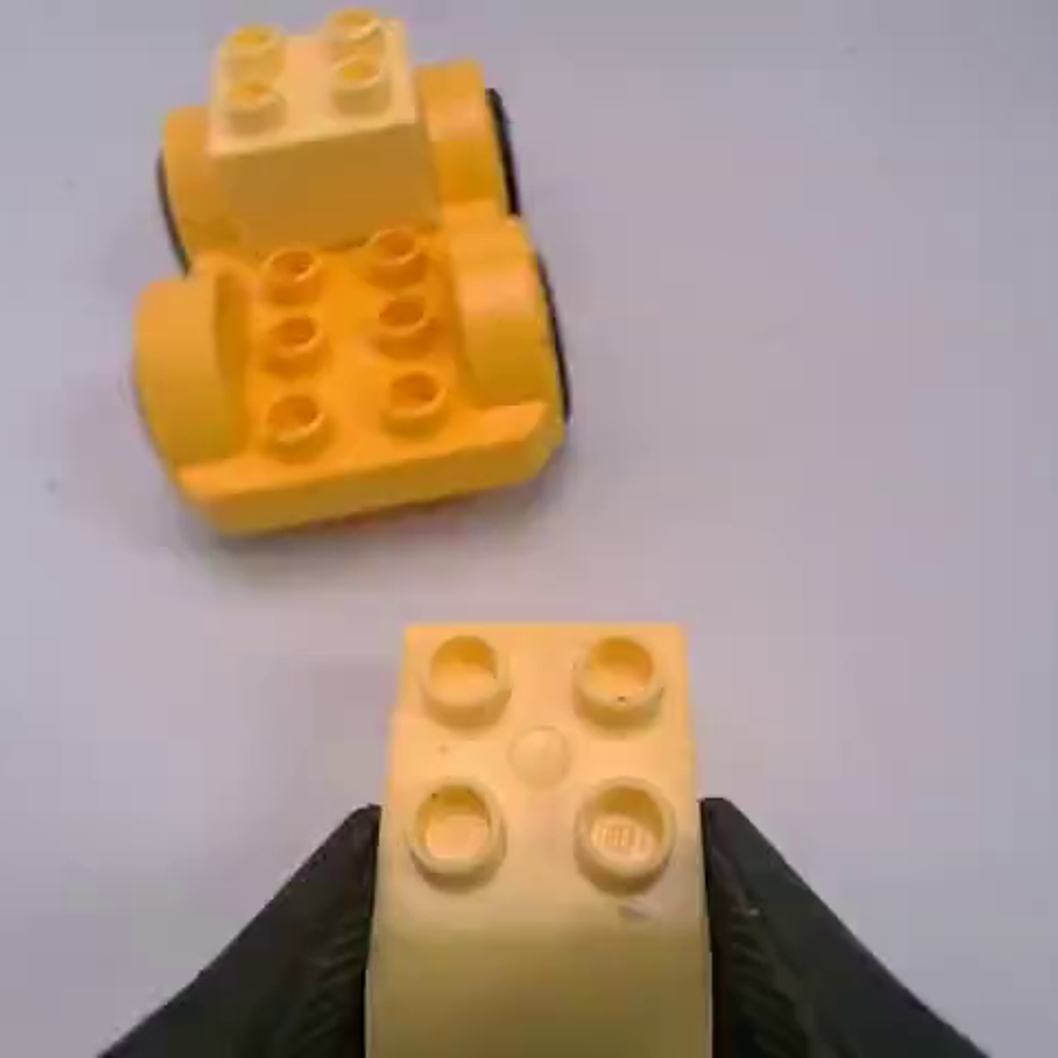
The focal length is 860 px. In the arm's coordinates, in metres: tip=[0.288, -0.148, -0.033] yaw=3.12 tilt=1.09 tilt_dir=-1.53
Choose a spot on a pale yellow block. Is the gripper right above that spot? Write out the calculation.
Pale yellow block: pixel (318, 144)
Going straight down, the gripper lands at: (543, 849)
Gap right in the image: about -0.029 m
Gap up in the image: about 0.094 m
Image right, in the arm's axes = (cos(yaw), sin(yaw)) = (cos(3.12), sin(3.12)) = (-1.000, 0.022)
Image up, in the arm's axes = (-sin(yaw), cos(yaw)) = (-0.022, -1.000)
Move = gap right * image right + gap up * image up = -0.029 * (-1.000, 0.022) + 0.094 * (-0.022, -1.000) = (0.027, -0.095) m
Goal = tip + move = (0.288, -0.148) + (0.027, -0.095) = (0.315, -0.243) m
Distance to move = sqrt(0.027^2 + (-0.095)^2) = 0.099 m
Lined up (within 0.02 m)? 0.099 >= 0.02, so no
